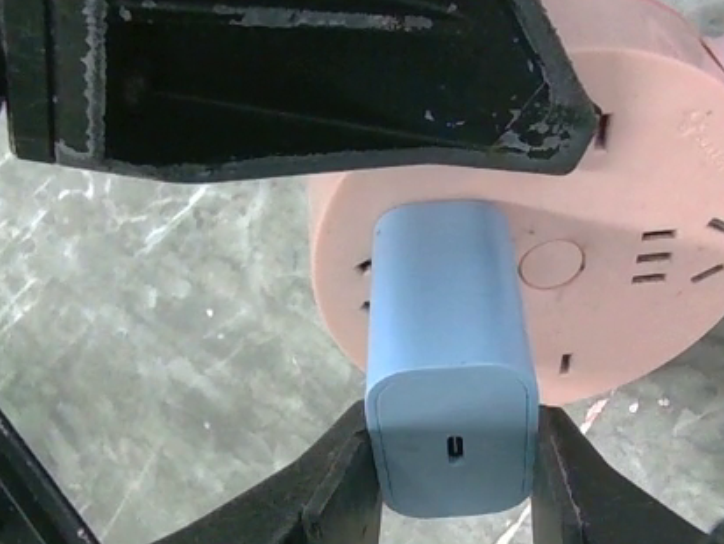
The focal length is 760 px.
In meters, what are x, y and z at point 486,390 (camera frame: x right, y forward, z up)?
(0.019, 0.116, -0.018)

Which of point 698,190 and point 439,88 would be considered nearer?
point 439,88

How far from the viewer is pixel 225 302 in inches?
12.28

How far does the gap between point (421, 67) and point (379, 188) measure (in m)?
0.03

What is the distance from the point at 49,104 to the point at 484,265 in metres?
0.07

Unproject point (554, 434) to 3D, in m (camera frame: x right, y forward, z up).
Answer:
(0.031, 0.116, -0.026)

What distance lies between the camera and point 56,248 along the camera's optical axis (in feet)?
1.24

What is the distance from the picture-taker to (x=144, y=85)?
10.8 cm

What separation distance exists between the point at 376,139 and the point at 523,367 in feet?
0.14

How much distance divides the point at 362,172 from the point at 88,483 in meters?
0.27

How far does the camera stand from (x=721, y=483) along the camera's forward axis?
0.636 ft

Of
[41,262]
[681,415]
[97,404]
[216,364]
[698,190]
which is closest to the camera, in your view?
[698,190]

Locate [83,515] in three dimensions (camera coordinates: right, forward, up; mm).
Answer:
(-121, 353, -108)

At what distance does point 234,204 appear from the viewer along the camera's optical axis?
0.31m

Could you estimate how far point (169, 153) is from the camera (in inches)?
4.26

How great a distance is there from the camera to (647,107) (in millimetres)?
133

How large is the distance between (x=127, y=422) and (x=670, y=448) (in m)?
0.23

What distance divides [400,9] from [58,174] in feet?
1.02

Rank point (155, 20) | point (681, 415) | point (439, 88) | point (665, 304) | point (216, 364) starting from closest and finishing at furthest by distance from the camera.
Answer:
point (155, 20) < point (439, 88) < point (665, 304) < point (681, 415) < point (216, 364)

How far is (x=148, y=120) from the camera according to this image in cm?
10.8

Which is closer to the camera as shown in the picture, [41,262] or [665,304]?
[665,304]

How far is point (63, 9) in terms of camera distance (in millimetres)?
88
